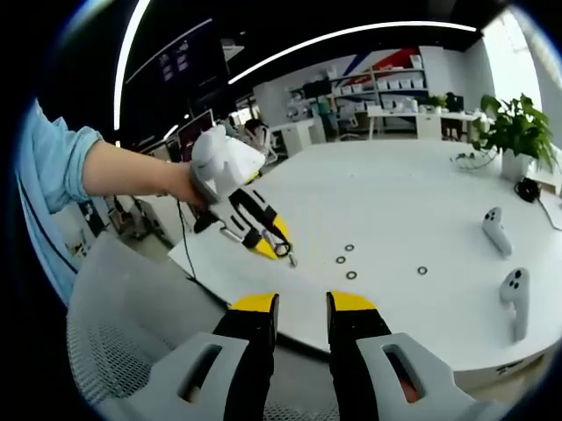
nearest to cam (the point at x=410, y=121|the point at x=292, y=87): the point at x=410, y=121
the point at x=173, y=165 depth: 0.7 ft
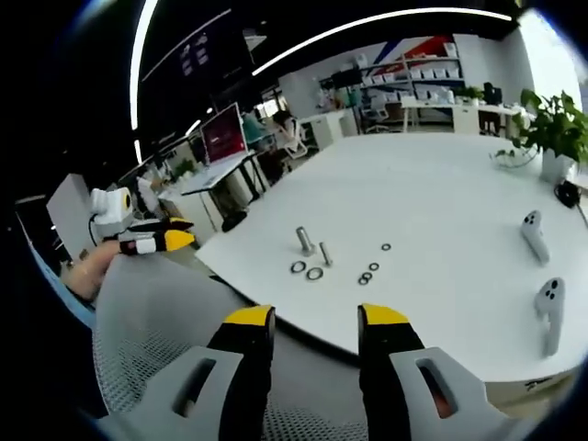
nearest to cam (the worktop at x=441, y=211|the point at x=339, y=373): the point at x=339, y=373
the point at x=285, y=74 depth: 16.6 ft
